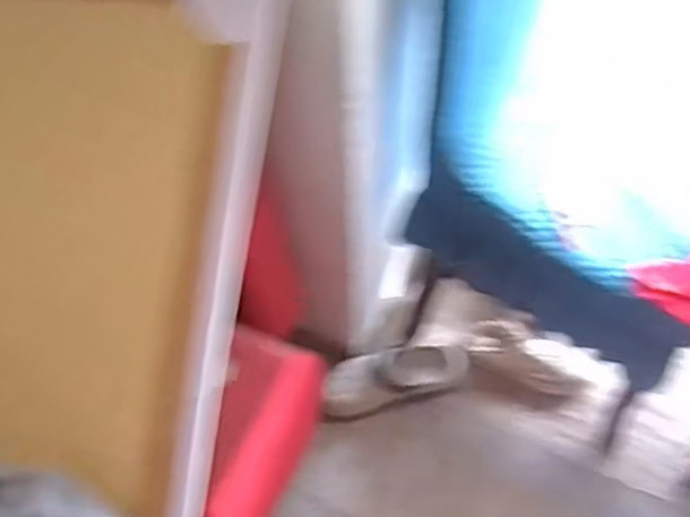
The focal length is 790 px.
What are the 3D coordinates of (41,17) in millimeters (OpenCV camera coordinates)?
(-367, -292, 953)

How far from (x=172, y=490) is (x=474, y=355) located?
2.571 feet

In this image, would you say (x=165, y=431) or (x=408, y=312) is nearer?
(x=165, y=431)

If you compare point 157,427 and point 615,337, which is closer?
point 157,427

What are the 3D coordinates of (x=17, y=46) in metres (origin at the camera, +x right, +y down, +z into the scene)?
(-0.403, -0.260, 0.966)

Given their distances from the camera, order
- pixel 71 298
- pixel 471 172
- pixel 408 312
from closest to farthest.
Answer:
pixel 71 298 → pixel 471 172 → pixel 408 312

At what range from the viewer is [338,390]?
4.831 feet

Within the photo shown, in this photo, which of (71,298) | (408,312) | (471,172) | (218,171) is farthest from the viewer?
(408,312)

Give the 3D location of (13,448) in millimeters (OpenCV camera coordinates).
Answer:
(-409, 234, 948)

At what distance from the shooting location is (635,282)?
1.12 m

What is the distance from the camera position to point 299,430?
1.28 meters

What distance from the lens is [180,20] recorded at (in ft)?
2.91

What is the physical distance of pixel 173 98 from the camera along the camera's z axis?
0.92 meters

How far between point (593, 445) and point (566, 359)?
0.539 ft

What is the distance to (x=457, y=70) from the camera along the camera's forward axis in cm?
103.9

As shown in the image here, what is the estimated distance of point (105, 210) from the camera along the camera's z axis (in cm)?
96.8

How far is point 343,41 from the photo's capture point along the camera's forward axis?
0.96 metres

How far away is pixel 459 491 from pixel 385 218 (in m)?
0.47

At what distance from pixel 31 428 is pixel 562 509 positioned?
89.4 centimetres

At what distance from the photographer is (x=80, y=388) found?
95.9 centimetres

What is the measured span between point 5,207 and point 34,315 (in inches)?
5.66

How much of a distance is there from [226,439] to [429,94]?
539 millimetres

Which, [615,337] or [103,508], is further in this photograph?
[615,337]
